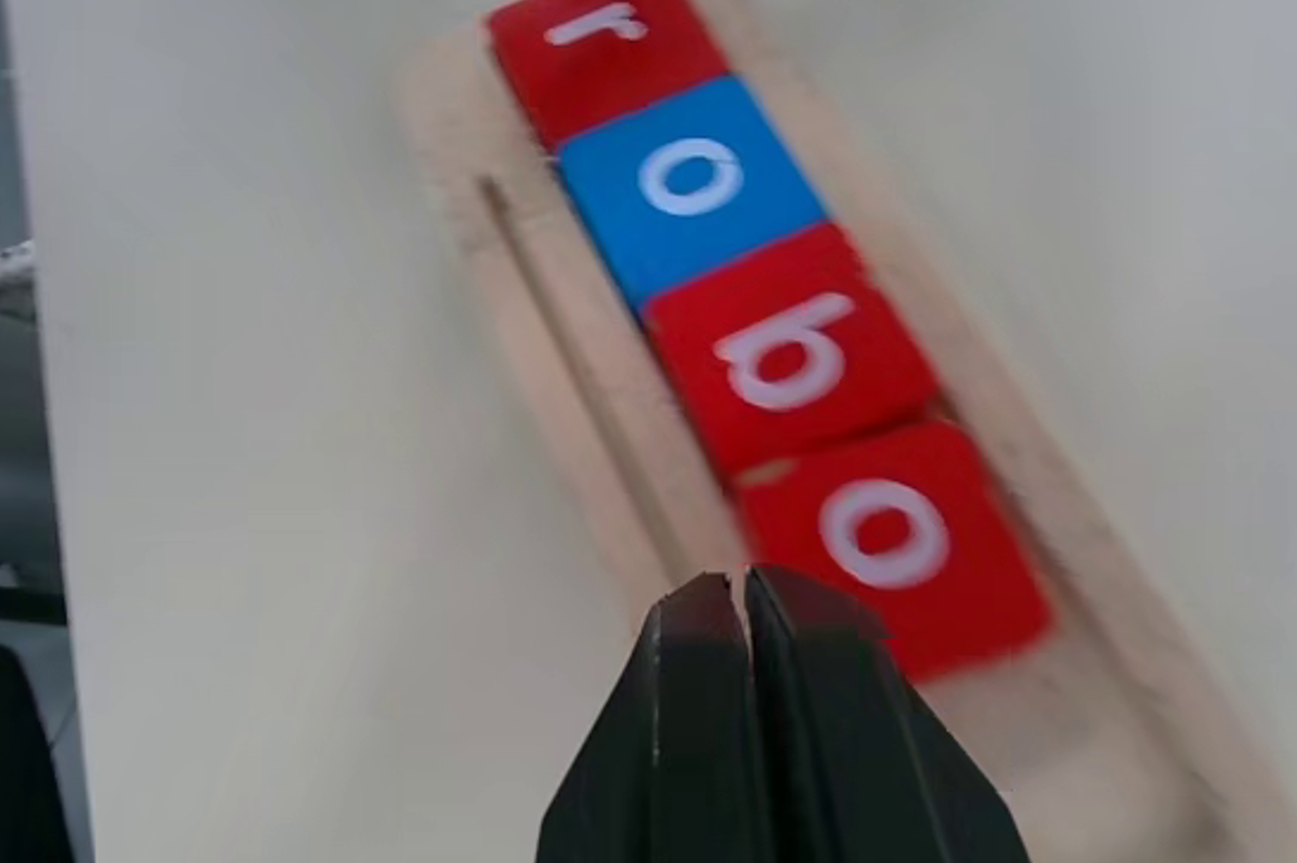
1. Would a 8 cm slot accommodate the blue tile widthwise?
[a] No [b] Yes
b
